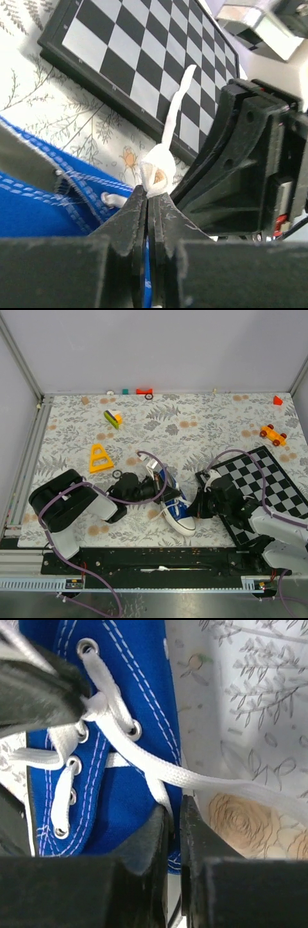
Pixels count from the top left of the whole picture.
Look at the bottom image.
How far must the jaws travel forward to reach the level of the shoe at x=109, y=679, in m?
about 0.019 meters
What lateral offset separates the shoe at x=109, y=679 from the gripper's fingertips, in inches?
1.0 inches left
